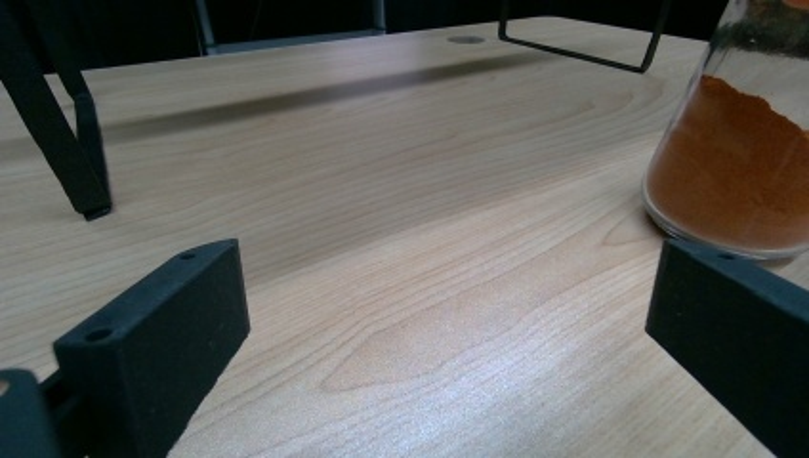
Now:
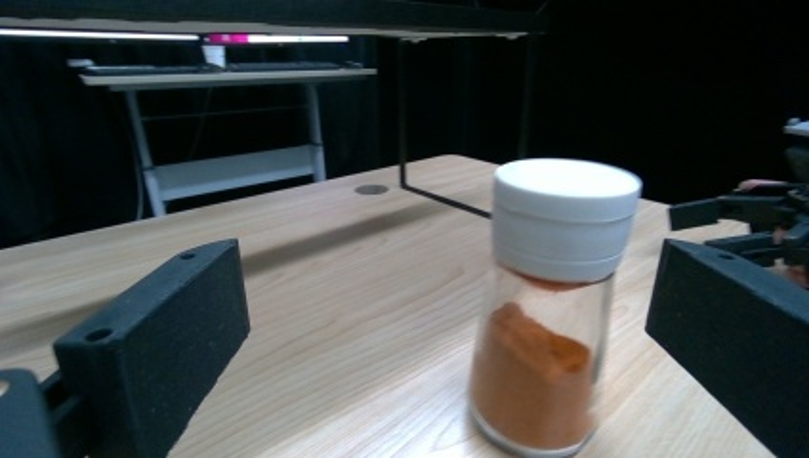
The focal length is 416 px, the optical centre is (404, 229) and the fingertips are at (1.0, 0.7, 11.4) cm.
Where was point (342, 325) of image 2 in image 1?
[464, 139]
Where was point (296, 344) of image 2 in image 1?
[415, 151]
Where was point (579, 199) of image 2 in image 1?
out of view
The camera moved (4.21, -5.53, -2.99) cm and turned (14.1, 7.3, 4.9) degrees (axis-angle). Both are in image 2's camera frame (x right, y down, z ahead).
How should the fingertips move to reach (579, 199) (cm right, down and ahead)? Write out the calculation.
In image 1: out of view, so can't triangulate
Depth ≈ 16.9 cm
Right of the camera = (x - centre x) × depth / focal length = (579 - 404) × 16.9 / 416 = 7.1 cm
Down from the camera = (y - centre y) × depth / focal length = (199 - 229) × 16.9 / 416 = -1.2 cm
From the fingertips = (right, down, depth) - fingertips = (7.1, -1.2, 16.9) - (1.0, 0.7, 11.4) = (6.1, -1.9, 5.5) cm
Between the fingers? no
